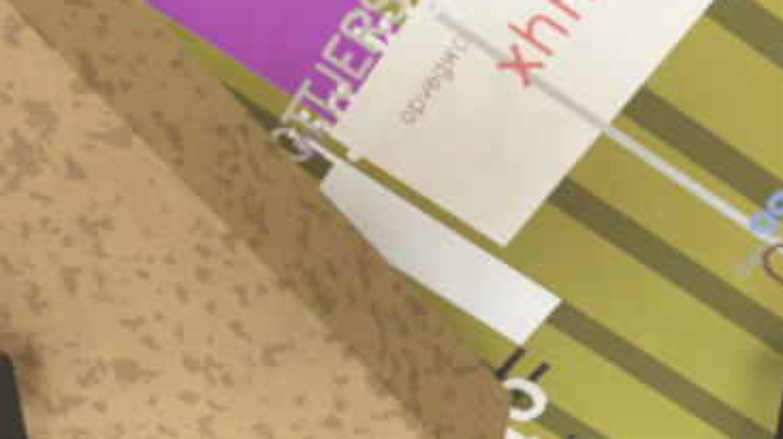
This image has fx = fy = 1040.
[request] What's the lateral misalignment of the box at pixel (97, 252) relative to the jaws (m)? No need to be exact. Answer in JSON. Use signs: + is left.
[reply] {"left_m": 0.04}
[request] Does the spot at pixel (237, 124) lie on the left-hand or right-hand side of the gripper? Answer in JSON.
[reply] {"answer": "left"}
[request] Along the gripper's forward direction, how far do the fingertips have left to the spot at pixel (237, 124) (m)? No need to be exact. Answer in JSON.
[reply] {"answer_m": 0.02}
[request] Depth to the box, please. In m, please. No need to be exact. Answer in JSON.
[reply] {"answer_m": 0.14}
